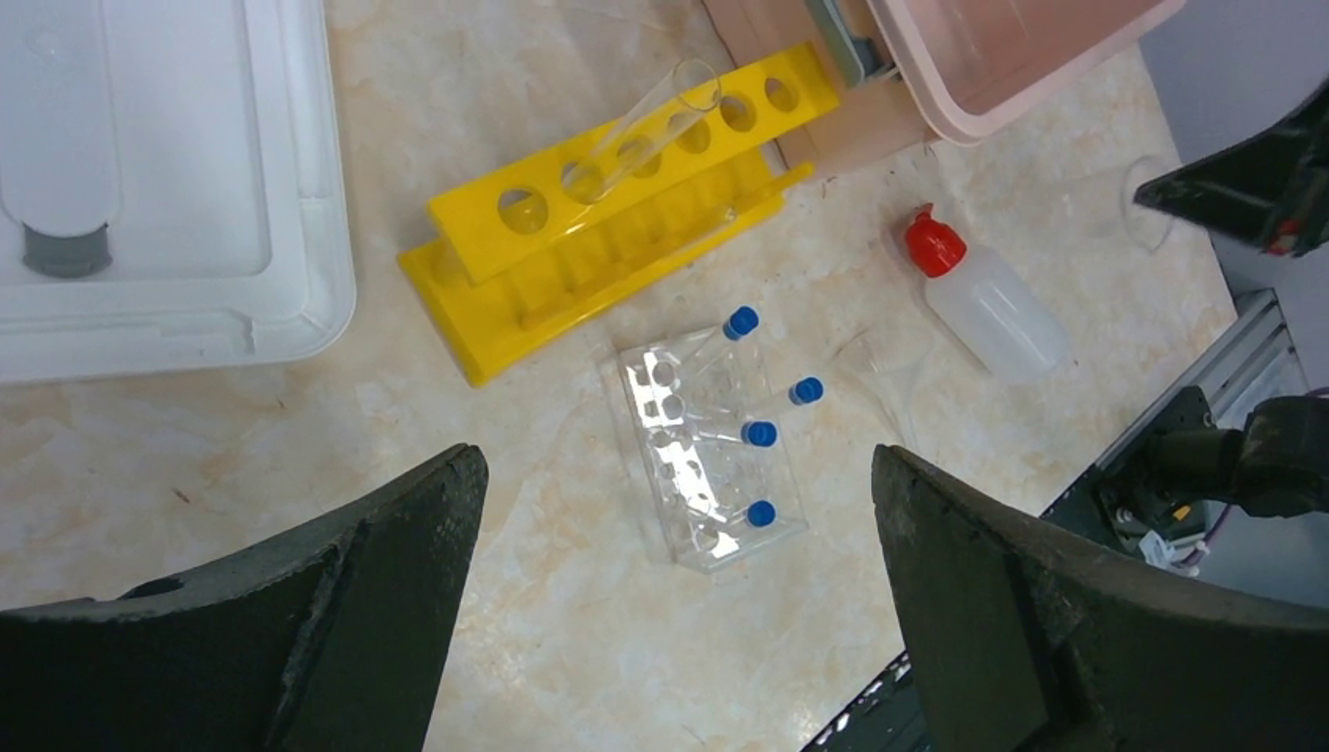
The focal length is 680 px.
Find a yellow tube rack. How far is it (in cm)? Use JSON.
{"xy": [486, 265], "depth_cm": 27.9}
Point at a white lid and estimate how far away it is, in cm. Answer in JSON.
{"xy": [168, 121], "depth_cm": 30.6}
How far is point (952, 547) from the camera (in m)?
0.106
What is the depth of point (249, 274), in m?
0.311
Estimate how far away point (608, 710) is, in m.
0.378
